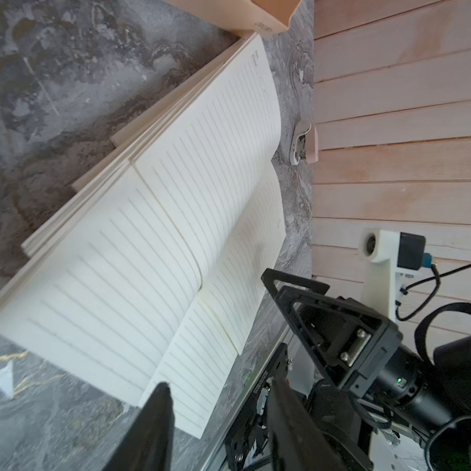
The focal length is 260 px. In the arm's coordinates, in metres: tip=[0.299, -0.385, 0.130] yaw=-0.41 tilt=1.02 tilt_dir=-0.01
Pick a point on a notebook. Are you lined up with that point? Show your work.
Notebook: pixel (157, 229)
Where the gripper would land if lowered straight down: (93, 330)
Gap right in the image ≈ 0.048 m
Gap up in the image ≈ 0.047 m
Image right, in the arm's axes = (cos(yaw), sin(yaw)) = (cos(-0.41), sin(-0.41)) = (0.917, -0.399)
Image up, in the arm's axes = (-sin(yaw), cos(yaw)) = (0.399, 0.917)
Move = gap right * image right + gap up * image up = 0.048 * (0.917, -0.399) + 0.047 * (0.399, 0.917) = (0.063, 0.024) m
Goal = tip + move = (0.299, -0.385) + (0.063, 0.024) = (0.362, -0.361) m
Length of the move = sqrt(0.063^2 + 0.024^2) = 0.067 m
Lined up (within 0.02 m)? 0.067 >= 0.02, so no
